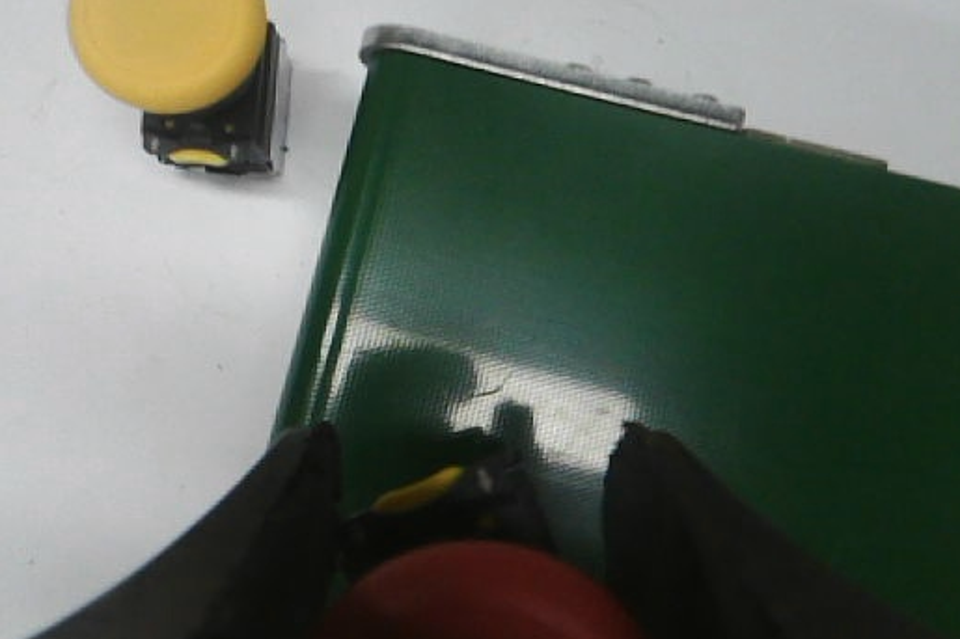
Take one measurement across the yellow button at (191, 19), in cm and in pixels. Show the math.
Actual size ≈ 3.8 cm
Endpoints: (69, 19), (265, 19)
Size in pixels = 265 - 69 = 196 px
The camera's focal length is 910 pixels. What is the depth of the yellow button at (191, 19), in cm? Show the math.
Distance from the camera = focal length * actual size / size in pixels = 910 * 3.8 / 196 = 17.6 cm
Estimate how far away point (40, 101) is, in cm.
25.1
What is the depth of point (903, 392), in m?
0.188
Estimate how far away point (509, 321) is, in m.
0.185
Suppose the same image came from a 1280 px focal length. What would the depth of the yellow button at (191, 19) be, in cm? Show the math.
Distance from the camera = focal length * actual size / size in pixels = 1280 * 3.8 / 196 = 24.8 cm
